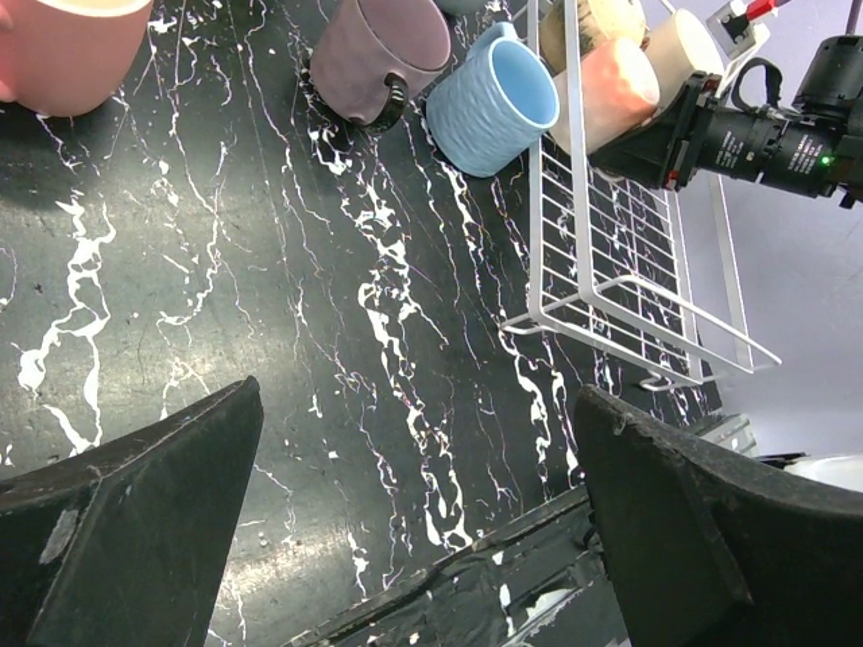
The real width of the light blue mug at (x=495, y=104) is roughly 0.127 metres.
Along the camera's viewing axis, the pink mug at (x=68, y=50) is 0.250 metres out.
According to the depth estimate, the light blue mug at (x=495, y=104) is 0.448 metres from the camera.
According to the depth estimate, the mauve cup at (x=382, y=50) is 0.371 metres from the camera.
